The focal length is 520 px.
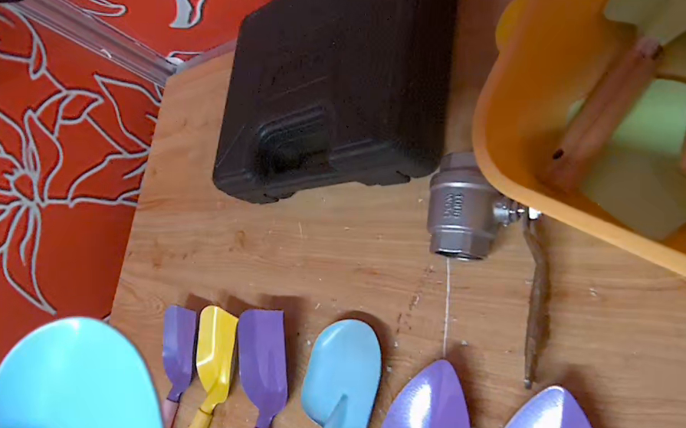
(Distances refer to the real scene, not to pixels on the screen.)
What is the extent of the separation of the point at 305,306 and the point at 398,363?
113 millimetres

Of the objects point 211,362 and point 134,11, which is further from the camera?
point 134,11

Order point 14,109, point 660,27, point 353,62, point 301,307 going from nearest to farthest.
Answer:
point 660,27 → point 353,62 → point 301,307 → point 14,109

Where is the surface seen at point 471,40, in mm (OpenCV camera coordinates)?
(96, -127, 441)

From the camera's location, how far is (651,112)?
1.091 ft

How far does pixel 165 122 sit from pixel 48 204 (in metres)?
0.210

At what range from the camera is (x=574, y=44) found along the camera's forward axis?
0.352 metres

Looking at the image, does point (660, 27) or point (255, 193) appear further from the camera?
point (255, 193)

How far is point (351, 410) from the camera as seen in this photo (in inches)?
15.87

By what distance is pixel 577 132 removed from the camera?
329 millimetres

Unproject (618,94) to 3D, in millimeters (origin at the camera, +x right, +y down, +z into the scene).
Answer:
(151, -61, 328)

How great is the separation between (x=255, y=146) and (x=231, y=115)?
0.064 m

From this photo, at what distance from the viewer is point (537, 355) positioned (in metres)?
0.332

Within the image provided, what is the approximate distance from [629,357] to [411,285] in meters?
0.147

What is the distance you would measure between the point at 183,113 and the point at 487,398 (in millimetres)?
569

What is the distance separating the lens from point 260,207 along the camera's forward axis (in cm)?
55.7

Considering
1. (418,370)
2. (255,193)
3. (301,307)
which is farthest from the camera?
(255,193)

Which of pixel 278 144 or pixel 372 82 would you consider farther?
pixel 278 144

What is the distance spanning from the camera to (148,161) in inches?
32.70

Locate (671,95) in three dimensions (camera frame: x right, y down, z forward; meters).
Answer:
(0.178, -0.060, 0.329)

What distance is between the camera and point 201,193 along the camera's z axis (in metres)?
0.651

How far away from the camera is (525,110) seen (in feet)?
1.122

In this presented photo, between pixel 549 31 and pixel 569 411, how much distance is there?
0.671 ft
